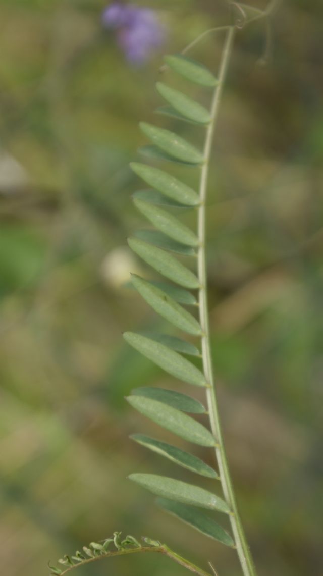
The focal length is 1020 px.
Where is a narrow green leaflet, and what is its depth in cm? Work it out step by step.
Position in the image: (179, 491)
Edge pixels: (127, 476), (229, 509)
Size in pixels = √((229 - 127)² + (509 - 476)²) = 107 px
True size ≈ 2.2 cm
Distance = focal length × true size / size in pixels = 1020 × 2.2 / 107 = 21.0 cm
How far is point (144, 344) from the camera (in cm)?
22.1
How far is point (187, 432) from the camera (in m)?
0.22
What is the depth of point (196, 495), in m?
0.21
